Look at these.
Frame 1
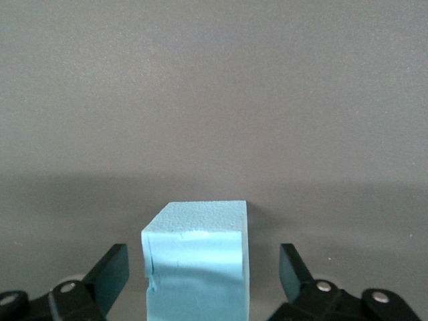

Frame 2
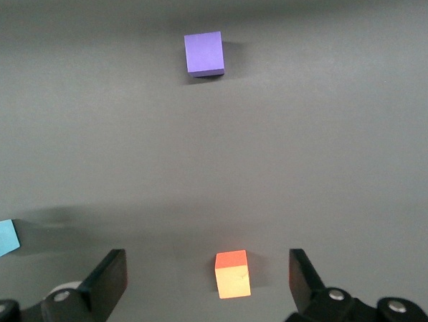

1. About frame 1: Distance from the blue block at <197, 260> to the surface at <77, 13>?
Around 7.3 inches
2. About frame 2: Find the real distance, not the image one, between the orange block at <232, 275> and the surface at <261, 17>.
Around 18.6 inches
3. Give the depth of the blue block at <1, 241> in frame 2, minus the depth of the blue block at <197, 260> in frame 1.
16.5 inches
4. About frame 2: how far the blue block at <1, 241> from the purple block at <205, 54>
Around 20.9 inches
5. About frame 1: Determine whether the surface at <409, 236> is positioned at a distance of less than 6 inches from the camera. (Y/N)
N
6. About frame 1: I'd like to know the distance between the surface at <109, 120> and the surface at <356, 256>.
Around 8.1 inches
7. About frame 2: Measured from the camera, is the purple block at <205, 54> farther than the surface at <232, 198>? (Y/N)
N
